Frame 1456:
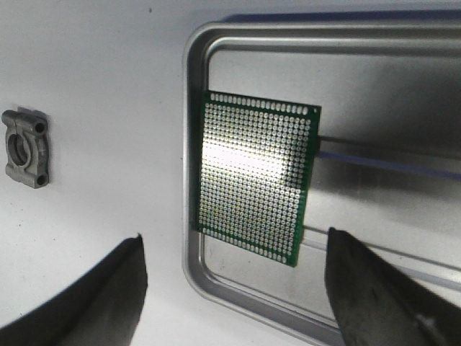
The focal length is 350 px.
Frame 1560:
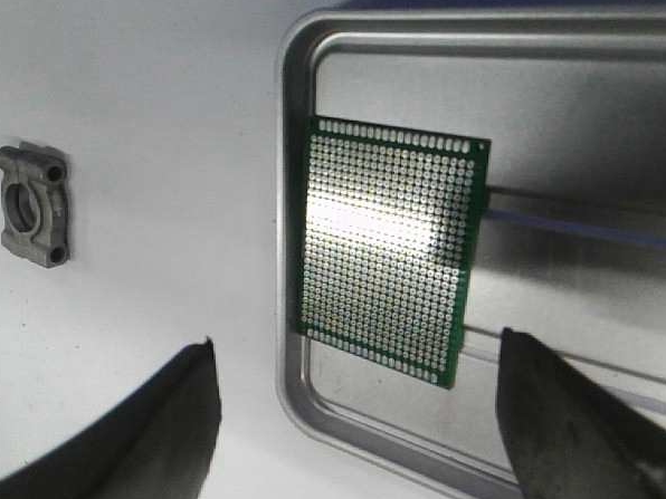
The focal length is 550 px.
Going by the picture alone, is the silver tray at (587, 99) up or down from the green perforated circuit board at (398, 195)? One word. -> up
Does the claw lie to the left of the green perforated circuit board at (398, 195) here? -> Yes.
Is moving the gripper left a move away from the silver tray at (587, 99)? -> Yes.
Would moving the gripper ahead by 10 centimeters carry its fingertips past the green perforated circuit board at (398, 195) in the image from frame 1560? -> Yes.
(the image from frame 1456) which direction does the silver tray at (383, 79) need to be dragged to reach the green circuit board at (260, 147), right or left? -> left
